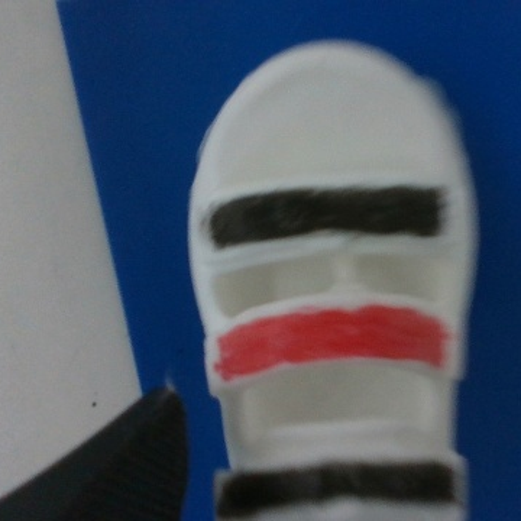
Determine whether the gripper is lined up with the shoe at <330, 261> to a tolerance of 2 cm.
no
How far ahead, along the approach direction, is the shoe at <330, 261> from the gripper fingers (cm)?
1.1 cm
